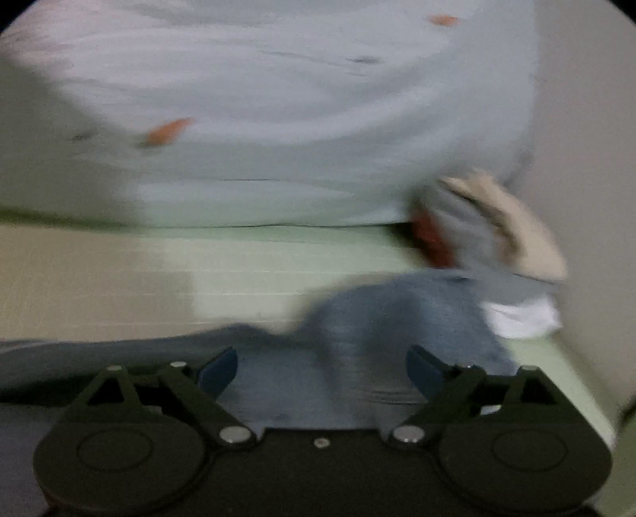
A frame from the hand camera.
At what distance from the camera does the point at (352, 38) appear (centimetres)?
31.0 cm
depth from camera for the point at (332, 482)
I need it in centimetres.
4.3 cm
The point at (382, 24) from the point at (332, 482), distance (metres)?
0.484 m
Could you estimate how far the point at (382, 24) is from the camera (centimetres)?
30.6 cm
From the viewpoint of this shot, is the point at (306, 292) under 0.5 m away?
Yes
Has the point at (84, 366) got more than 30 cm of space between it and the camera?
No
